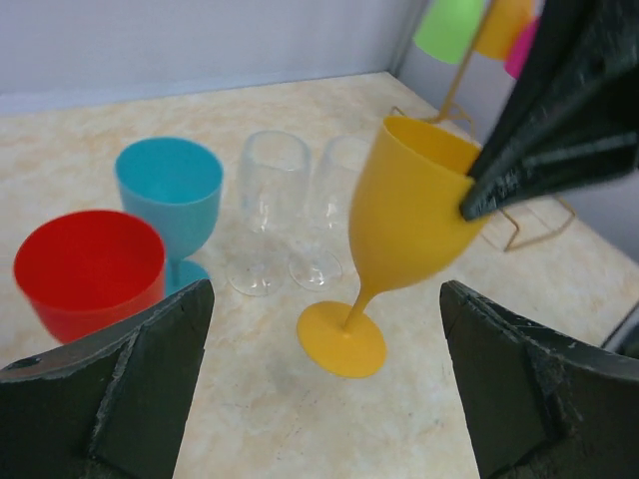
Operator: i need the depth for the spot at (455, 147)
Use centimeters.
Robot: Approximately 24.6 centimeters.
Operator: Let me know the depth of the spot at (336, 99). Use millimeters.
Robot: It's roughly 801 millimeters from the lens.
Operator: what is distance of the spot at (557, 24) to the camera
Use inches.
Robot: Roughly 6.2 inches.
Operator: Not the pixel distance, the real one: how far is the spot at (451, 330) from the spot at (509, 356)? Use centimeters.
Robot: About 4.3 centimeters apart.
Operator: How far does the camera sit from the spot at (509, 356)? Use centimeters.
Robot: I'd estimate 9.2 centimeters.
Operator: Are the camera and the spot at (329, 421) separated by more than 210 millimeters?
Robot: Yes.
